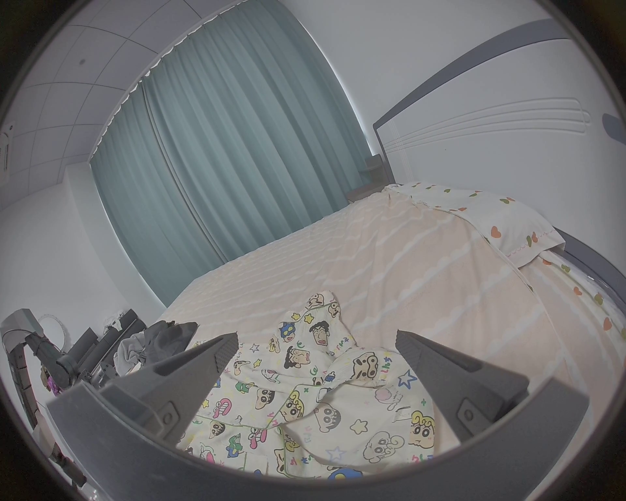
Comparing how far the spot at pixel (264, 319) and the spot at pixel (340, 95) are from the camera, the farther is the spot at pixel (340, 95).
The spot at pixel (168, 162) appears at a camera distance of 124 cm.
The camera sees the spot at pixel (251, 205) at a depth of 148 cm.
Between the spot at pixel (401, 190) and the spot at pixel (245, 224), the one that comes first in depth is the spot at pixel (401, 190).
The distance between the lens and the spot at pixel (409, 196) is 48 cm.
